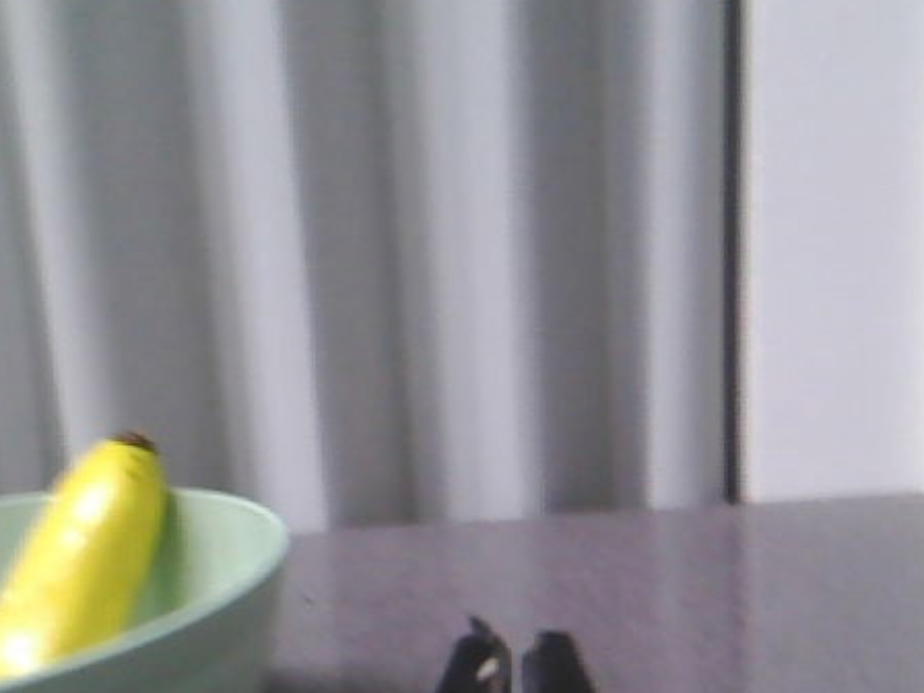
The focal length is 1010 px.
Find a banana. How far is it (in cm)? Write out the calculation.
Position in the image: (77, 572)
Opposite edges: (22, 551), (129, 613)
Span in pixels = √((129 - 22)² + (613 - 551)²) = 124 px
True span ≈ 4.2 cm
Depth = focal length × true span / span in pixels = 1010 × 4.2 / 124 = 34.2 cm
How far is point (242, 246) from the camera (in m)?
0.642
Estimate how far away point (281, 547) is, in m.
0.306
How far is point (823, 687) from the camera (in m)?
0.396
